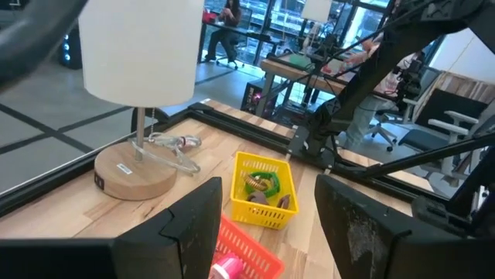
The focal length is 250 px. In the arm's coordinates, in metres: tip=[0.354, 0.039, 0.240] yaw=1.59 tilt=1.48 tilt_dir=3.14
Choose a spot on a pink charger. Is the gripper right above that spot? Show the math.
Pink charger: at (227, 267)
Where the gripper would land: below the picture
Error right in the picture ≈ 0.015 m
Error up in the picture ≈ 0.126 m
Picture right, in the arm's axes = (cos(yaw), sin(yaw)) = (cos(1.59), sin(1.59)) = (-0.019, 1.000)
Picture up, in the arm's axes = (-sin(yaw), cos(yaw)) = (-1.000, -0.019)
Move = error right * picture right + error up * picture up = 0.015 * (-0.019, 1.000) + 0.126 * (-1.000, -0.019) = (-0.126, 0.013) m
Target = tip + move = (0.354, 0.039) + (-0.126, 0.013) = (0.228, 0.052) m
Length of the move = sqrt((-0.126)^2 + 0.013^2) = 0.127 m
Lined up (within 0.02 m)? 0.127 >= 0.02, so no
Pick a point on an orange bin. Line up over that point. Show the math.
Orange bin: at (264, 266)
Where the gripper would land: below the picture
Error right in the picture ≈ 0.062 m
Error up in the picture ≈ 0.131 m
Picture right, in the arm's axes = (cos(yaw), sin(yaw)) = (cos(1.59), sin(1.59)) = (-0.019, 1.000)
Picture up, in the arm's axes = (-sin(yaw), cos(yaw)) = (-1.000, -0.019)
Move = error right * picture right + error up * picture up = 0.062 * (-0.019, 1.000) + 0.131 * (-1.000, -0.019) = (-0.132, 0.060) m
Target = tip + move = (0.354, 0.039) + (-0.132, 0.060) = (0.222, 0.099) m
Length of the move = sqrt((-0.132)^2 + 0.060^2) = 0.145 m
Lined up before the move (within 0.02 m)? 0.145 >= 0.02, so no
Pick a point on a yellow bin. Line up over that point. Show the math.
Yellow bin: at (253, 213)
Where the gripper would land: below the picture
Error right in the picture ≈ 0.048 m
Error up in the picture ≈ 0.233 m
Picture right, in the arm's axes = (cos(yaw), sin(yaw)) = (cos(1.59), sin(1.59)) = (-0.019, 1.000)
Picture up, in the arm's axes = (-sin(yaw), cos(yaw)) = (-1.000, -0.019)
Move = error right * picture right + error up * picture up = 0.048 * (-0.019, 1.000) + 0.233 * (-1.000, -0.019) = (-0.234, 0.044) m
Target = tip + move = (0.354, 0.039) + (-0.234, 0.044) = (0.120, 0.083) m
Length of the move = sqrt((-0.234)^2 + 0.044^2) = 0.238 m
Lined up before the move (within 0.02 m)? 0.238 >= 0.02, so no
